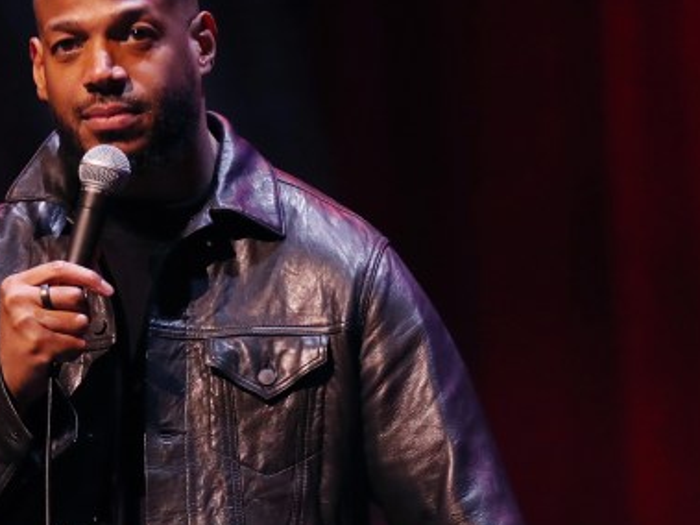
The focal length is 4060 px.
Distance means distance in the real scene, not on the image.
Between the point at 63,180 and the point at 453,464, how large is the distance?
2.15 ft

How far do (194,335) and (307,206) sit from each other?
34cm

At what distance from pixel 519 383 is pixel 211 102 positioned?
0.79 meters

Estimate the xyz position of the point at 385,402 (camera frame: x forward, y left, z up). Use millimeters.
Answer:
(4673, -40, -161)

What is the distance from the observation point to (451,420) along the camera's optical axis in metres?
4.63

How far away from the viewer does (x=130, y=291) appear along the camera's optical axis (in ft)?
15.6

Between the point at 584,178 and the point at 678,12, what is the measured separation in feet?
1.07

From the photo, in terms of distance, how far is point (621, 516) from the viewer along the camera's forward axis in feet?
22.0

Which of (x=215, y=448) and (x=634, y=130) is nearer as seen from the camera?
(x=215, y=448)

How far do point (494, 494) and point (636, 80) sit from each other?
7.49 ft

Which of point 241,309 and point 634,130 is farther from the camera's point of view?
point 634,130

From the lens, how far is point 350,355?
15.4ft

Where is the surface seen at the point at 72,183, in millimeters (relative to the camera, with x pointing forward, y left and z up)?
(4903, 335, 95)

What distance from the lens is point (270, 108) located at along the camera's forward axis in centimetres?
719

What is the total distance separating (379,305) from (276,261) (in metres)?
0.13

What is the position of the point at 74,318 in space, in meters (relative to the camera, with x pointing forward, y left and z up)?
(4.02, 0.27, -0.06)

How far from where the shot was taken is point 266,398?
4.58 meters

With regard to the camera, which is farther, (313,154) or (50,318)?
(313,154)

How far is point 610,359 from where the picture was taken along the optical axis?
266 inches

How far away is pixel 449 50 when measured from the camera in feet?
23.1

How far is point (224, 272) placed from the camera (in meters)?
4.77
